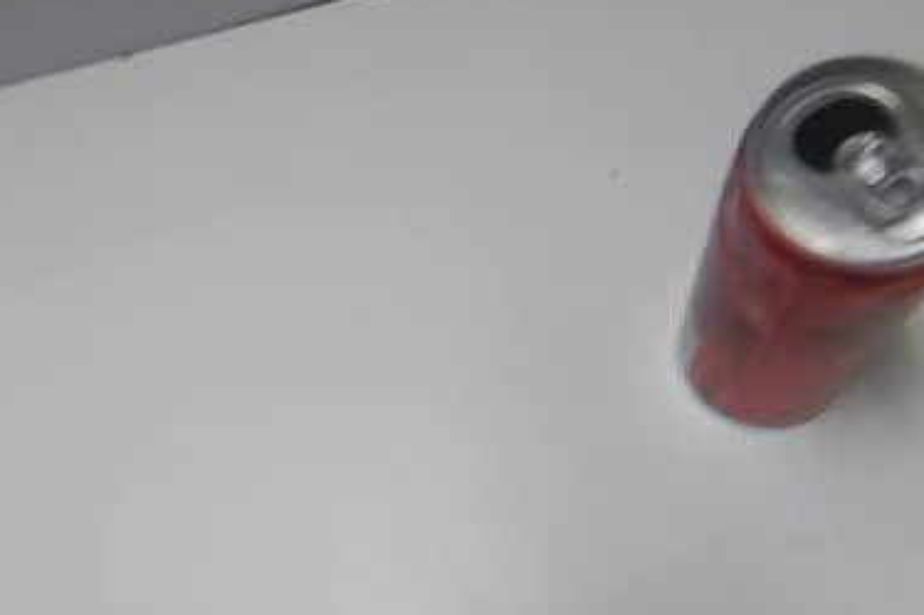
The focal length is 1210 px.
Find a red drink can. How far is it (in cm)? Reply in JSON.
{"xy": [828, 238], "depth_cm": 26.8}
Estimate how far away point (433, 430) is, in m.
0.411
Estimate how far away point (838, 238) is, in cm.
26.8
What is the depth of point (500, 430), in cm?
40.8
